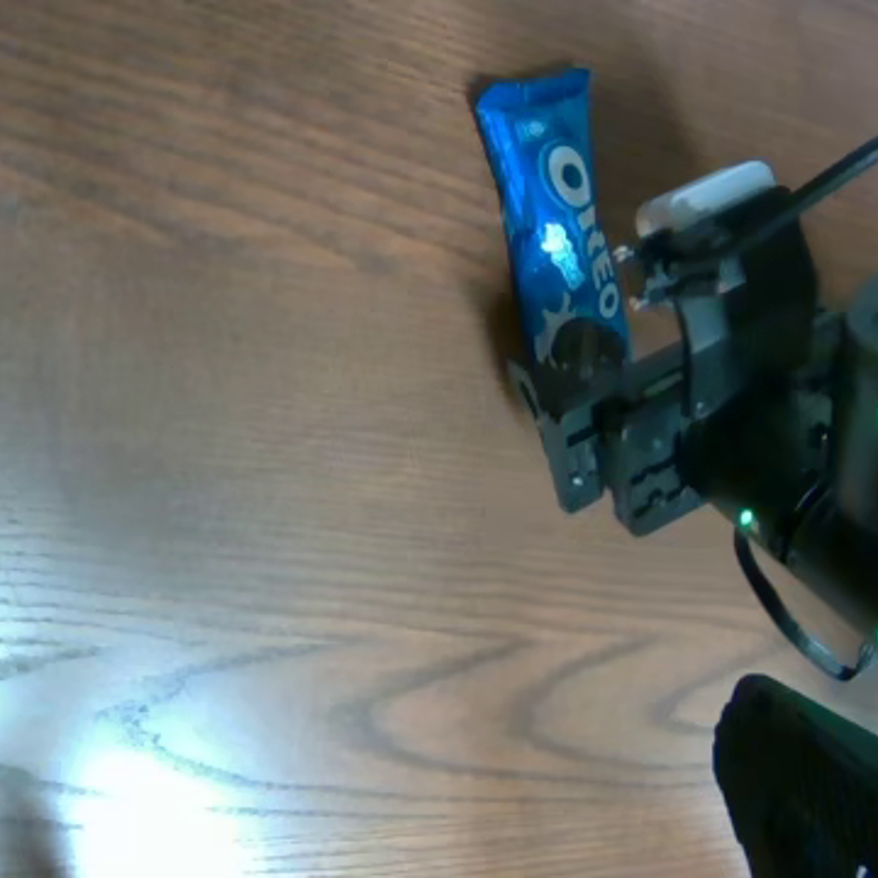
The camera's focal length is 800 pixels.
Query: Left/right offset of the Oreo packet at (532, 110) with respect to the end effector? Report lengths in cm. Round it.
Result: 9cm to the right
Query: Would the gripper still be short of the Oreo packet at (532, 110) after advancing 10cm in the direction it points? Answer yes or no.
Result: yes
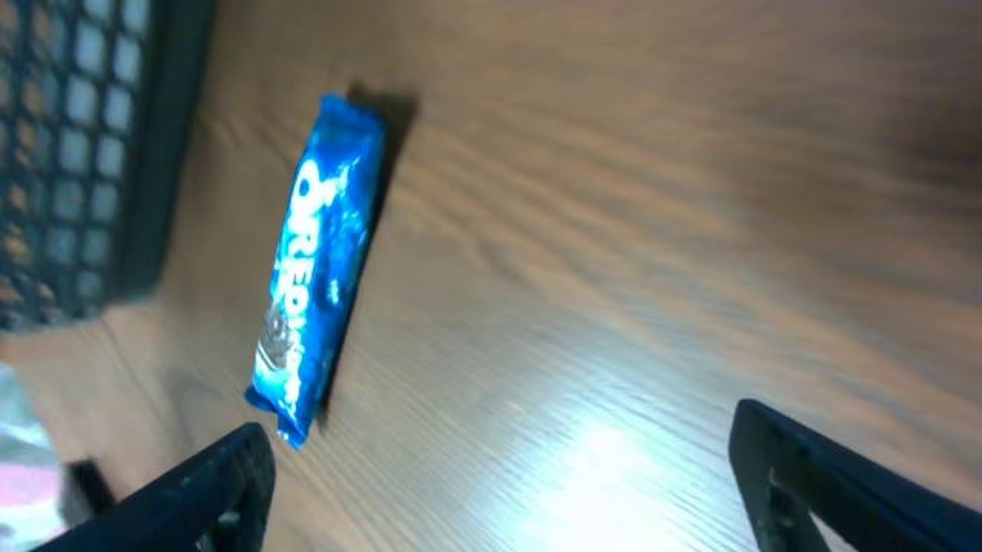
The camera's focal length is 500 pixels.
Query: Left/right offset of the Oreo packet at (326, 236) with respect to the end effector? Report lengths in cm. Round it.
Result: 9cm to the left
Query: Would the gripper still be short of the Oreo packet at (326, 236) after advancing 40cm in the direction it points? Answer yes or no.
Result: no
